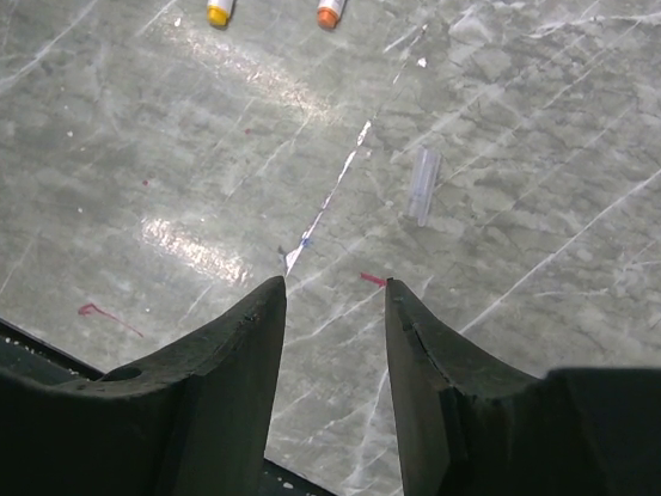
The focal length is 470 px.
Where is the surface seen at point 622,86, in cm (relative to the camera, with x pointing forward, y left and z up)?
(26.8, -17.4, 9.6)

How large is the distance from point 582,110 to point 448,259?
11.9 cm

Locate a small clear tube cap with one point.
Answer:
[423,185]

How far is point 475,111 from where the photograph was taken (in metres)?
0.27

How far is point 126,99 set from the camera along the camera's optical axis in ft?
0.90

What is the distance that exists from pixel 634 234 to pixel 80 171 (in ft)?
1.09

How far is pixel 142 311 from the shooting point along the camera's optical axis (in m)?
0.29

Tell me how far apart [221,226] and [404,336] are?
202 millimetres

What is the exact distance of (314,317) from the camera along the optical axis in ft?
0.93

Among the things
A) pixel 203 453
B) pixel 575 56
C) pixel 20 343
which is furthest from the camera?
pixel 20 343

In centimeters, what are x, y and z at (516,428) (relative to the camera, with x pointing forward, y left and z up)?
(3.9, -1.6, -1.5)

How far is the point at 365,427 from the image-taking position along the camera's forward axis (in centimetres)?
29.1

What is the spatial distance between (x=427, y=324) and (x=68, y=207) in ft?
0.83

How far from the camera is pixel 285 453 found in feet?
0.96

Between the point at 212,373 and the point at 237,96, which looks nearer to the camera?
the point at 212,373

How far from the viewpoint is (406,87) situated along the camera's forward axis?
10.62 inches

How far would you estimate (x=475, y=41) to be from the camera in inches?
10.49

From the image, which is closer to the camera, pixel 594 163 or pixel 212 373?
pixel 212 373
